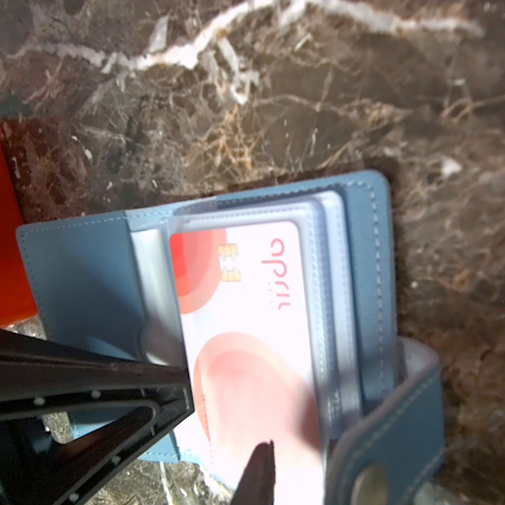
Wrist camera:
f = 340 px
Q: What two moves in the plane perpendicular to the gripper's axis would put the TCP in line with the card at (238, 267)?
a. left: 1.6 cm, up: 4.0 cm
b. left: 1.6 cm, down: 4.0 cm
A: a
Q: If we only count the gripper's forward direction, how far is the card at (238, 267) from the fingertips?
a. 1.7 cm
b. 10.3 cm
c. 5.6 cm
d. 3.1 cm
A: d
